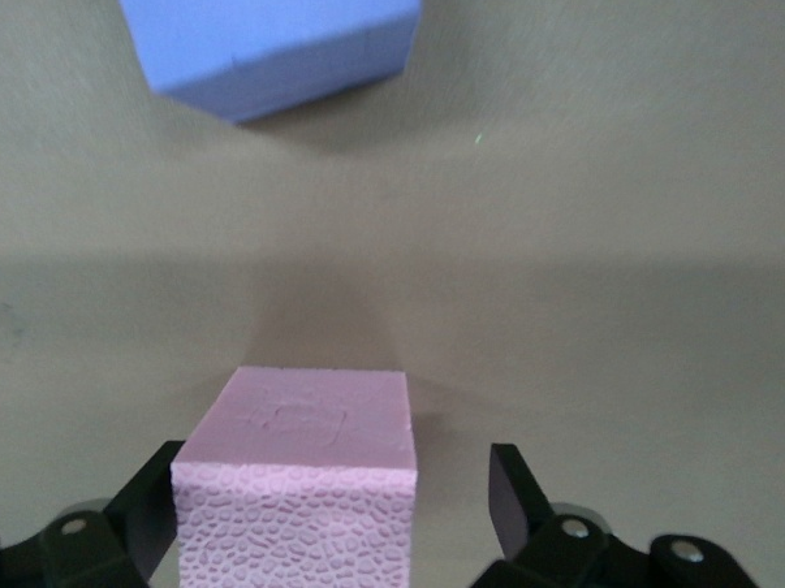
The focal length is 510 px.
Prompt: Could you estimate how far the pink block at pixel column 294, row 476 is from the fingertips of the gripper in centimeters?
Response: 4.9

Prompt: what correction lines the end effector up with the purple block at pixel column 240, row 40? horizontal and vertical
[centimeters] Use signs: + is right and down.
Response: -1.6, -11.6

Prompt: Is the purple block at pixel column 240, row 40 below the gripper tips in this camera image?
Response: no

